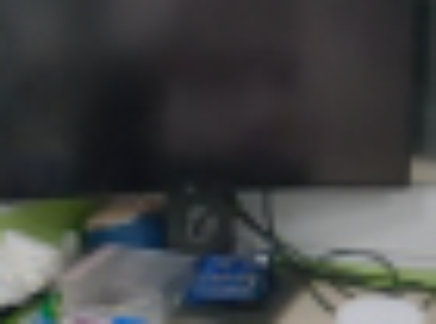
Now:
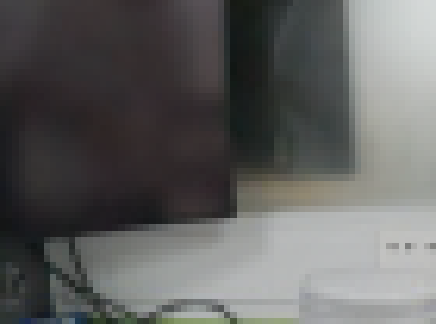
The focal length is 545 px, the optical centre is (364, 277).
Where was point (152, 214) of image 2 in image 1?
[344, 181]
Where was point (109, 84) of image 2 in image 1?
[319, 78]
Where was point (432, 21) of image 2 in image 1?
out of view
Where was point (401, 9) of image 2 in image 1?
out of view
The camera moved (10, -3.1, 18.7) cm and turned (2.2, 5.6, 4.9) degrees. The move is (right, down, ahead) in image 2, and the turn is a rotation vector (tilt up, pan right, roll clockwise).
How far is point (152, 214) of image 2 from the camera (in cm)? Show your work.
Same point in image 1: (344, 181)
Lens distortion: too large to triangulate
Depth by eye ~ 48.6 cm
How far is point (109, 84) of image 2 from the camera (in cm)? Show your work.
Same point in image 1: (319, 78)
Lens distortion: too large to triangulate
Depth by eye ~ 43.7 cm
